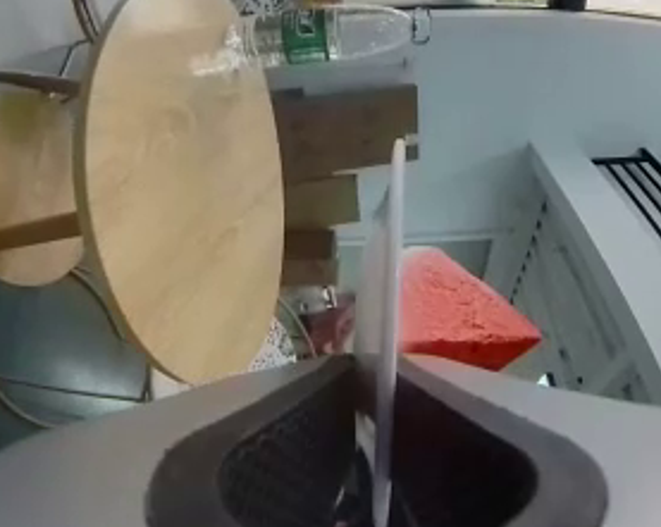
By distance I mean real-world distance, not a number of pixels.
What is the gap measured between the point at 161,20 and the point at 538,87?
113.20 inches

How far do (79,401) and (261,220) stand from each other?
830 mm

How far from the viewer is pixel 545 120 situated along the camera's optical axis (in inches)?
96.96

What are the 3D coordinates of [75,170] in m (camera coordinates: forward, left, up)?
(0.240, 0.194, 0.061)

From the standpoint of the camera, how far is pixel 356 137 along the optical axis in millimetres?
2534

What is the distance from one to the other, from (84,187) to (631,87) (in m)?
3.51

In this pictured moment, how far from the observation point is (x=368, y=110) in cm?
237.9

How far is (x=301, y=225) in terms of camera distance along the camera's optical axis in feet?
11.44

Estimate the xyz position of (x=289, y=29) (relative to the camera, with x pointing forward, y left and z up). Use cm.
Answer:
(44.2, 6.5, 32.8)

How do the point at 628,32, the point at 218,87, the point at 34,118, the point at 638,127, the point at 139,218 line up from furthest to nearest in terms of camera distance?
the point at 638,127 → the point at 628,32 → the point at 34,118 → the point at 218,87 → the point at 139,218

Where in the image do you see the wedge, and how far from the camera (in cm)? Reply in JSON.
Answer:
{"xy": [459, 311], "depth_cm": 13.0}

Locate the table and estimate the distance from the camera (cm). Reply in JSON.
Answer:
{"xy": [184, 165], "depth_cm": 38.2}

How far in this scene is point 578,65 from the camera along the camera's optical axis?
2103 mm

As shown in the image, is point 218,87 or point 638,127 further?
point 638,127

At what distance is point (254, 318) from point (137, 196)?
0.33 m

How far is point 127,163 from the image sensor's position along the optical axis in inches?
11.23

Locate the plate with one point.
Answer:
(387, 287)

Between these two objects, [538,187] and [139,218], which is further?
[538,187]

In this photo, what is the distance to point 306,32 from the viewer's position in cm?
44.1

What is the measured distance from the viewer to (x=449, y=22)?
6.734 ft
